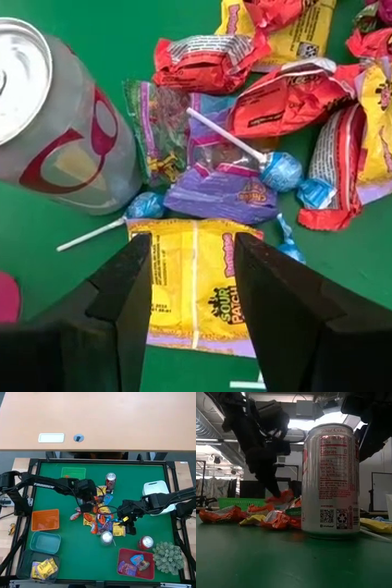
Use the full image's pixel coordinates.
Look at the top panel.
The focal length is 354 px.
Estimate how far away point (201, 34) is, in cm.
25.1
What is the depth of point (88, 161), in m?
0.16
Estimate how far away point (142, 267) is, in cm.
8.2
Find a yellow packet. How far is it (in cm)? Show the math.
Location: (193, 285)
Opposite edges: (186, 348), (196, 220)
Size in the image = sqrt((196 - 186)**2 + (348 - 220)**2) = 128 px
Real size ~ 7.5 cm
Distance = focal length * real size / size in the image = 354 * 7.5 / 128 = 20.7 cm
